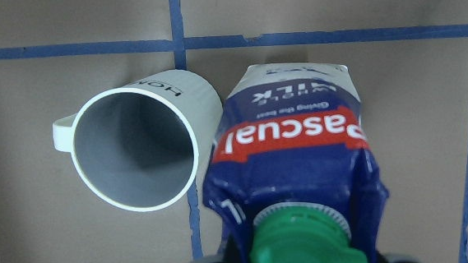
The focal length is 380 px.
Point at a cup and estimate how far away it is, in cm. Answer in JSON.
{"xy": [137, 139], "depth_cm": 32.3}
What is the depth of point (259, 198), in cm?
11.8
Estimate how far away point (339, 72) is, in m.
0.23
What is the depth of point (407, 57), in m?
0.31
